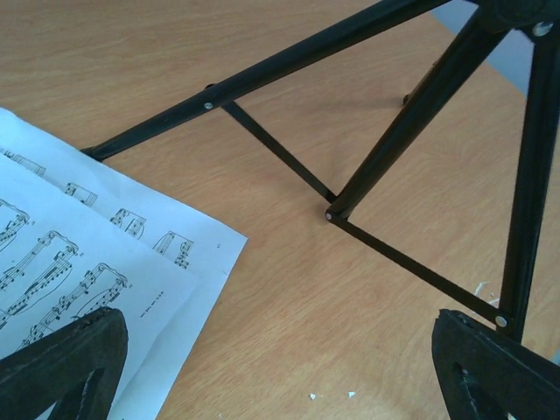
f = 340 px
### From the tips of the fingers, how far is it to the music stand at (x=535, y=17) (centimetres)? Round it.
That's about 15 centimetres.

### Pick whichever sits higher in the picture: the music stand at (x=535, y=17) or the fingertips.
The music stand at (x=535, y=17) is higher in the picture.

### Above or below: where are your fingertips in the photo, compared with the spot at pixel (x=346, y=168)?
In the photo, the fingertips are below the spot at pixel (x=346, y=168).

